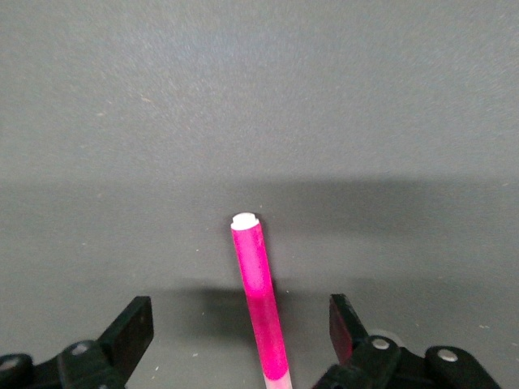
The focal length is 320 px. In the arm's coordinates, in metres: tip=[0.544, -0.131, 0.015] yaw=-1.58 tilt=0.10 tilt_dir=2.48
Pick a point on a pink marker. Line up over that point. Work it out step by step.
Pink marker: pixel (259, 301)
Spot straight below the gripper: (246, 298)
Offset right in the picture ≈ 0.009 m
Offset up in the picture ≈ 0.006 m
Picture right, in the arm's axes = (cos(yaw), sin(yaw)) = (cos(-1.58), sin(-1.58)) = (-0.009, -1.000)
Picture up, in the arm's axes = (-sin(yaw), cos(yaw)) = (1.000, -0.009)
Move = offset right · picture right + offset up · picture up = 0.009 · (-0.009, -1.000) + 0.006 · (1.000, -0.009) = (0.006, -0.009) m
Goal = tip + move = (0.544, -0.131) + (0.006, -0.009) = (0.550, -0.140) m
Length of the move = √(0.006² + (-0.009)²) = 0.011 m
Lined up already (within 0.02 m)? 0.011 < 0.02, so yes
